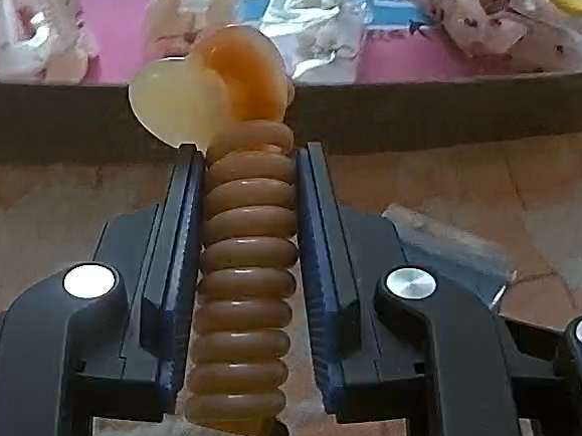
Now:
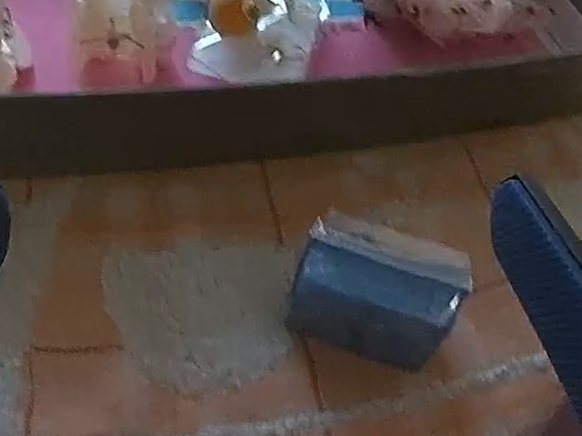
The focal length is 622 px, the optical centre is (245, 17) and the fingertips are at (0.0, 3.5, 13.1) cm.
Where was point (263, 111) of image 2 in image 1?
[326, 110]
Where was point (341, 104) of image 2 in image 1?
[395, 108]
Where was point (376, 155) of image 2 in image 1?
[424, 156]
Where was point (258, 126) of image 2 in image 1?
[320, 124]
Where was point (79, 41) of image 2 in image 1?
[158, 37]
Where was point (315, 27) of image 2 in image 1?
[361, 32]
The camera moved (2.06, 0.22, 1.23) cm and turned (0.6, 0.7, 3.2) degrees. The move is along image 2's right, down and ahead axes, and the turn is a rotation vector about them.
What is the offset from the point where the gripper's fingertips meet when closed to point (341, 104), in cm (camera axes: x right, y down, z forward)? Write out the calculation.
Match in image 1: (395, 108)
Lens distortion: too large to triangulate
Depth by eye ~ 18.9 cm
Right of the camera = (x - centre x) * depth / focal length = (341 - 245) * 18.9 / 622 = 2.9 cm
Down from the camera = (y - centre y) * depth / focal length = (104 - 17) * 18.9 / 622 = 2.6 cm
Offset = (right, down, depth) - fingertips = (2.9, 2.6, 18.9) - (0.0, 3.5, 13.1) = (2.9, -0.9, 5.8) cm
Is that point where the fingertips would close? no
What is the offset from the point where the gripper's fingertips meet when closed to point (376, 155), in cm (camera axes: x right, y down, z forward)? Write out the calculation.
Match in image 1: (424, 156)
Lens distortion: too large to triangulate
Depth by eye ~ 20.9 cm
Right of the camera ~ 4.5 cm
Down from the camera ~ 4.8 cm
Offset = (right, down, depth) - fingertips = (4.5, 4.8, 20.9) - (0.0, 3.5, 13.1) = (4.5, 1.3, 7.8) cm
Is that point where the fingertips would close? no
